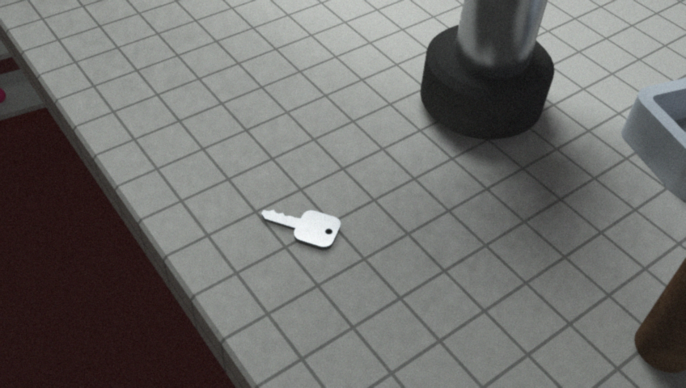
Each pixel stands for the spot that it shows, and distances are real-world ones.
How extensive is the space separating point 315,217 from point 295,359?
3.06 inches

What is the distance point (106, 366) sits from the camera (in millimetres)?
1265

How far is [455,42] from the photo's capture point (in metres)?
0.40

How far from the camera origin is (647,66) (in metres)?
0.46

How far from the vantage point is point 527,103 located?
382mm

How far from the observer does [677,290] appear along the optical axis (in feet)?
0.91

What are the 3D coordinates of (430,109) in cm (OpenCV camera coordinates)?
(5.0, -4.8, 40.5)

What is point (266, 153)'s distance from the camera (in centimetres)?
38.6

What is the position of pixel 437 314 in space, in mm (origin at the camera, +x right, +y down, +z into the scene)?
(43, 55, 321)

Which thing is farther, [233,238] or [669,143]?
[669,143]

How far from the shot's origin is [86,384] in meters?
1.24

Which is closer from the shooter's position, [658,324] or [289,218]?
[658,324]

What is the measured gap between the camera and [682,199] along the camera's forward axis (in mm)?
377

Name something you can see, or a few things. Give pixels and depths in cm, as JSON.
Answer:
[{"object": "key", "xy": [308, 227], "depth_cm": 34.8}]

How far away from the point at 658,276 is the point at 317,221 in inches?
6.59

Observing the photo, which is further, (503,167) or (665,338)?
(503,167)

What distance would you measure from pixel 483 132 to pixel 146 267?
1.14m

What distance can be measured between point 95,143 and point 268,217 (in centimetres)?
11.0
